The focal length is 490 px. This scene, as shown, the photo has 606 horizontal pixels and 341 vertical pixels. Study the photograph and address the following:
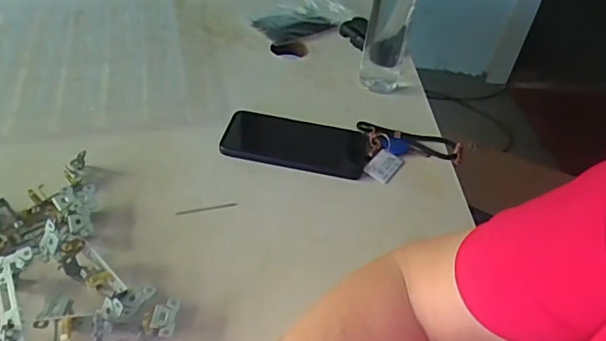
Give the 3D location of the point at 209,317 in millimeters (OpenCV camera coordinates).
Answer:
(-78, 123, 408)

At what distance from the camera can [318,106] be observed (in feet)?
2.399

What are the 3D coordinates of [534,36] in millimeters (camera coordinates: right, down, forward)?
(1012, -586, 2125)

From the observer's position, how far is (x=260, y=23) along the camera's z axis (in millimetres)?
801

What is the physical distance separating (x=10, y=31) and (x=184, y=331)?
0.549m

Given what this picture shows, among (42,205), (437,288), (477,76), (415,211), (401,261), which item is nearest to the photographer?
(437,288)

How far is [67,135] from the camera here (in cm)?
56.5

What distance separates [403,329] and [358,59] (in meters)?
0.490

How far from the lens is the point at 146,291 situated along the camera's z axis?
0.395 meters

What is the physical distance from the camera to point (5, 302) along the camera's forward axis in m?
0.361

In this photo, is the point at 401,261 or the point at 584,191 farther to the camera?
the point at 401,261

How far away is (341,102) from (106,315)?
1.482 ft

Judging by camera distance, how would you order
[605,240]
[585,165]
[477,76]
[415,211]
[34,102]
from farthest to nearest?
[477,76] > [585,165] > [34,102] > [415,211] > [605,240]

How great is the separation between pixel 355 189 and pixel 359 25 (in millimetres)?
367

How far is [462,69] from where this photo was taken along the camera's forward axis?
2.436 m

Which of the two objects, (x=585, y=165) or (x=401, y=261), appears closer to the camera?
(x=401, y=261)

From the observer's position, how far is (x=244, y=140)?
625mm

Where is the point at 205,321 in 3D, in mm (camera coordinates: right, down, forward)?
(-81, 125, 404)

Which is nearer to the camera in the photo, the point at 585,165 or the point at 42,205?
the point at 42,205

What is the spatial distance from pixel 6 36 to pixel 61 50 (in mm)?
88

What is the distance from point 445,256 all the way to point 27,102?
523 millimetres

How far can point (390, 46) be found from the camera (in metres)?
0.724

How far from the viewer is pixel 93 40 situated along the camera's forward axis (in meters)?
0.695
